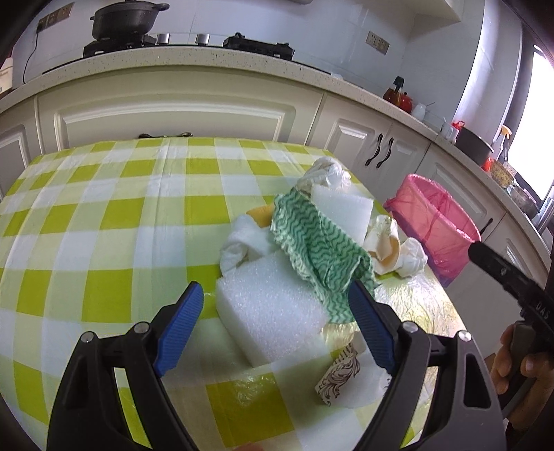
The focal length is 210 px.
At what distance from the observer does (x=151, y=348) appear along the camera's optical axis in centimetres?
6.1

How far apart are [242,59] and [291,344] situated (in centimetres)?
46.3

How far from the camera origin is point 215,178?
321 mm

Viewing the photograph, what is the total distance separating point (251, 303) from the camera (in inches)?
4.73

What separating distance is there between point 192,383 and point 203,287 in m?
0.09

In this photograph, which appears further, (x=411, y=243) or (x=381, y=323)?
(x=411, y=243)

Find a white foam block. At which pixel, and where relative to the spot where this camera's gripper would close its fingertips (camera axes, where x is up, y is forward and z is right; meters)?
(274, 312), offset (-0.016, -0.009, -0.001)

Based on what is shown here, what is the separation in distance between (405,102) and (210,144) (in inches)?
43.26

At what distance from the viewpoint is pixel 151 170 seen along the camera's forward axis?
29.6cm

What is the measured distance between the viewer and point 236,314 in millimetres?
115

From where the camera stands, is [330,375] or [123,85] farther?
[123,85]

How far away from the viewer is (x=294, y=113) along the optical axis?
48.3 centimetres

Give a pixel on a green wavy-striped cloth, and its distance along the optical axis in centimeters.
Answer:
(318, 249), 18.1 centimeters

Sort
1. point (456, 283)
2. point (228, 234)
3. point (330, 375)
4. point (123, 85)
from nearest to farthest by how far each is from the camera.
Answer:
point (330, 375) → point (228, 234) → point (123, 85) → point (456, 283)

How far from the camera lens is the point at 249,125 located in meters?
0.47

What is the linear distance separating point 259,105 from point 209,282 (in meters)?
0.42

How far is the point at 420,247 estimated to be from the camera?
0.818 feet

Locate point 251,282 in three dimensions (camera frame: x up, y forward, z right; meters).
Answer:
(-0.034, 0.128, -0.015)

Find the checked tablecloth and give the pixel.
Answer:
[86, 222]

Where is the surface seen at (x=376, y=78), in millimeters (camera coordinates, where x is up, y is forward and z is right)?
(919, 966, 615)
